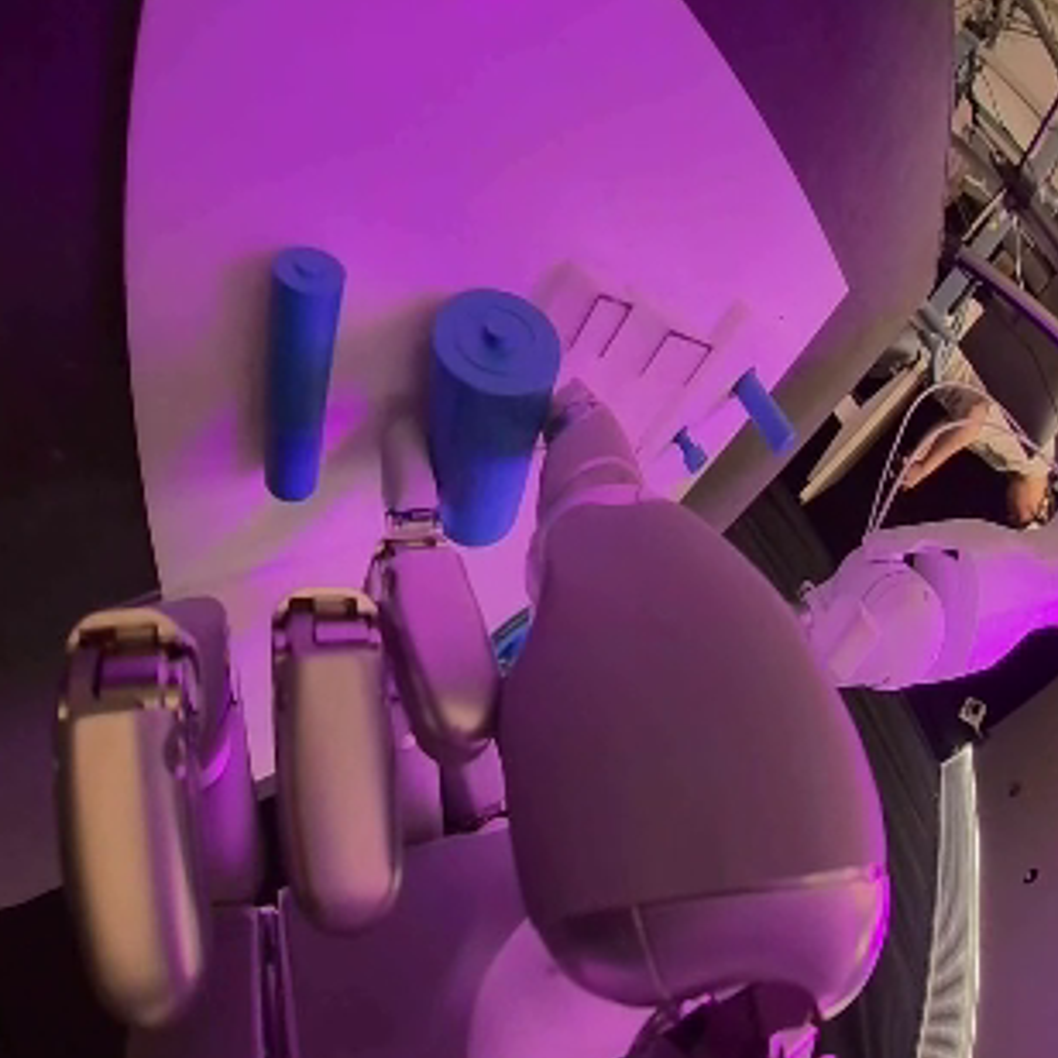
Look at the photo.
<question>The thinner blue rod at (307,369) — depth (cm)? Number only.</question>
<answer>8.3</answer>
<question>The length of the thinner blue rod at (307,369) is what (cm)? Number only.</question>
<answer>4.8</answer>
